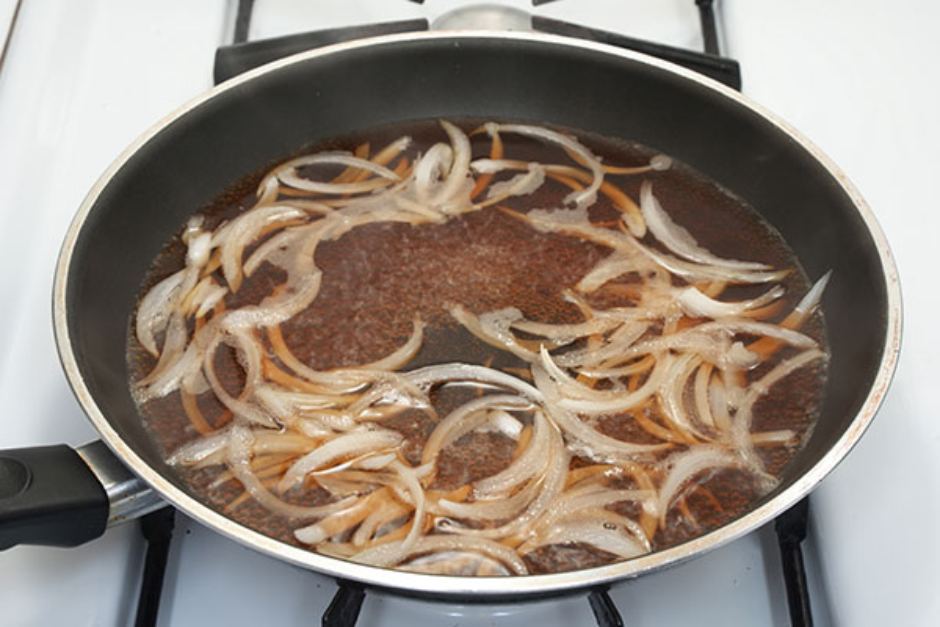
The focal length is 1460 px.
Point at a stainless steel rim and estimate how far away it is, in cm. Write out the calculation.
Pixel: (486, 583)
Opposite edges: (60, 358), (893, 370)
Apparent size = √((893 − 60)² + (370 − 358)²) = 833 px
True size ≈ 27.7 cm
Depth = focal length × true size / apparent size = 1460 × 27.7 / 833 = 48.5 cm
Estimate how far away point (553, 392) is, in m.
0.57
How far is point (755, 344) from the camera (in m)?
0.60
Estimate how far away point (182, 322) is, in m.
0.60
